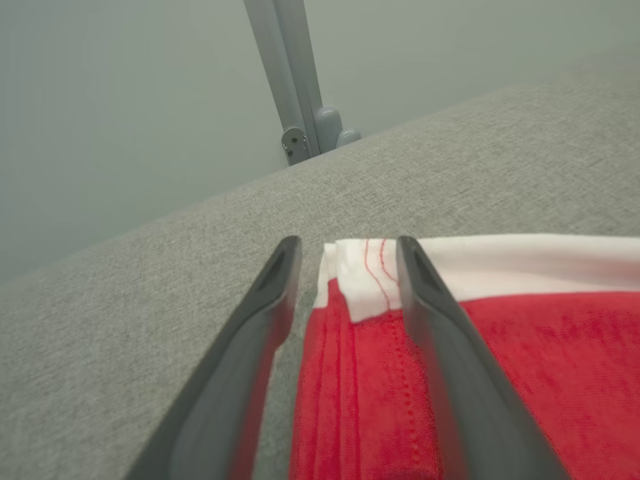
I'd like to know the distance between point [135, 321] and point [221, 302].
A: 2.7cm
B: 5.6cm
A
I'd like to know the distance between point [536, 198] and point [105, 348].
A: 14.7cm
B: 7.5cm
A
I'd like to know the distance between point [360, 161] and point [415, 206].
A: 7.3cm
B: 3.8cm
B
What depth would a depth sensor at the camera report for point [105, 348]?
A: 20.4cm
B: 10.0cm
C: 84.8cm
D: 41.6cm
B
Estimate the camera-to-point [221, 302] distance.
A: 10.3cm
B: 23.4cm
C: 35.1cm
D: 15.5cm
A
